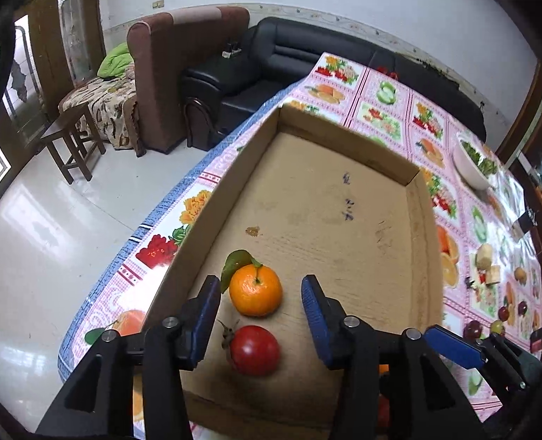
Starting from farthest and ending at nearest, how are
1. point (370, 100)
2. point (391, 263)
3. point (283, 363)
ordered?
point (370, 100)
point (391, 263)
point (283, 363)

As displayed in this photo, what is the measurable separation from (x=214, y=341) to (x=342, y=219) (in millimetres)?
155

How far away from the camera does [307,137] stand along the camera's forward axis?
0.260m

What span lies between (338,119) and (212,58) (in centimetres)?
122.6

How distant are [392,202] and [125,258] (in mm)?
287

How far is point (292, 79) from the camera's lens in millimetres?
1190

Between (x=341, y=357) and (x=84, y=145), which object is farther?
(x=84, y=145)

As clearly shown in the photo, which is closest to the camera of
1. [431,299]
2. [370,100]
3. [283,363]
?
[283,363]

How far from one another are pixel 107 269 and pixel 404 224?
31.0cm

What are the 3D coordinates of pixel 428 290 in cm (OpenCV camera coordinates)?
(14.8, 6.4, 15.5)

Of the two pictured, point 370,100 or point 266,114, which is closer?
point 266,114

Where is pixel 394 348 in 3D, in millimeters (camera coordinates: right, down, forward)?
(49, 50, 64)

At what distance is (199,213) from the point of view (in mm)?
139

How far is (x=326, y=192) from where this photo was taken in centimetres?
21.8

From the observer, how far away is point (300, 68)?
1.129m

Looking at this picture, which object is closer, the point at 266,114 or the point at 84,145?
the point at 266,114

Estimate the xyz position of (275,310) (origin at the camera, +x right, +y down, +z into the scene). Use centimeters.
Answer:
(0.4, 6.5, 14.7)

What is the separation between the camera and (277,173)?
0.725 feet

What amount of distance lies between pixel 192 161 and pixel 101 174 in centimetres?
69.7

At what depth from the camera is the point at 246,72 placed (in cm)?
109.3

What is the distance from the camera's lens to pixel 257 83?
1.186m

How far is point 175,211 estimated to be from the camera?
0.185 meters

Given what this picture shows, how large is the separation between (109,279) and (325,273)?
18.2 centimetres
